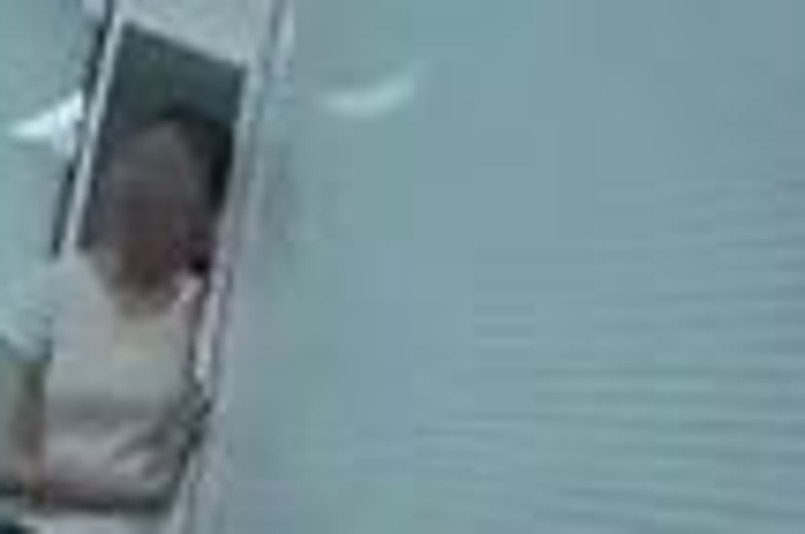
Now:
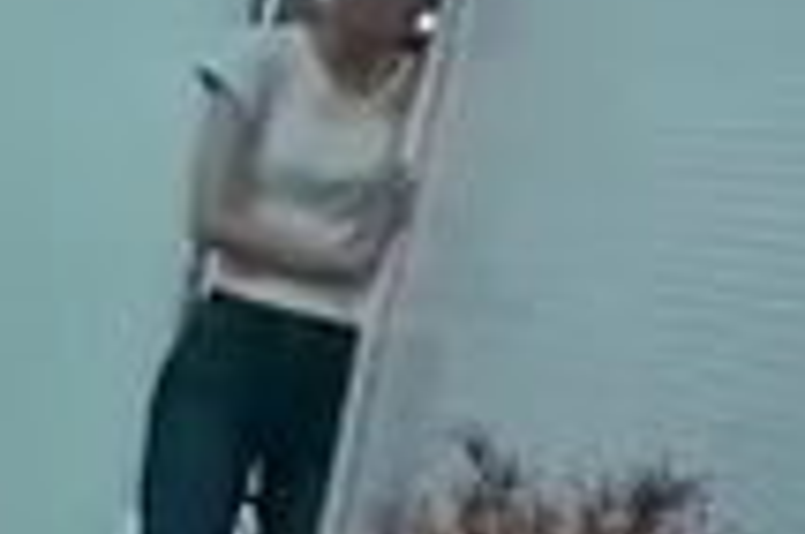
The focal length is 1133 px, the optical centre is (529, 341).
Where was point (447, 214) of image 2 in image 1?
[241, 432]
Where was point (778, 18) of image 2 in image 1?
[528, 232]
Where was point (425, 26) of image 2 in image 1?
[208, 245]
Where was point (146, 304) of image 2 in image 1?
out of view
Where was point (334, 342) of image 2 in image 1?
out of view
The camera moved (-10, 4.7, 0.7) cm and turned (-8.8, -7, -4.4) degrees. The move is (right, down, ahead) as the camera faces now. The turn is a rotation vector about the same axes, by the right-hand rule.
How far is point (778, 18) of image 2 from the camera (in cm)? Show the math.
Match in image 1: (528, 232)
Lens distortion: too large to triangulate
Estimated depth: about 113.9 cm
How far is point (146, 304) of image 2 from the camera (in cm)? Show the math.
Match in image 1: out of view, so can't triangulate
Estimated depth: about 239.6 cm
